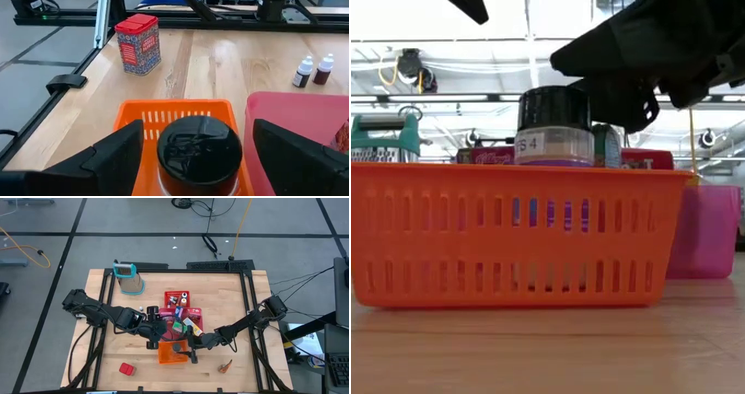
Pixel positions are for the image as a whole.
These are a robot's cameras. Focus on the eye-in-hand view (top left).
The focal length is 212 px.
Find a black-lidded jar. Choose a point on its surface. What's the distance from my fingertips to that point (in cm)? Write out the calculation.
Where the fingertips would meet: at (198, 127), depth ≈ 10.9 cm
Black-lidded jar: at (200, 154), depth ≈ 9.8 cm
Ahead = object depth - fingertip depth = 9.8 - 10.9 = -1.1 cm
Right of the fingertips ≈ 0.0 cm
Down from the fingertips ≈ 1.1 cm
Straight-line distance = √(ahead² + right² + down²) = √((-1.1)² + 0.0² + 1.1²) = 1.6 cm
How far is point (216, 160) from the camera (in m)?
0.095
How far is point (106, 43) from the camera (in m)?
0.458
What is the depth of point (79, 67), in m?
0.383
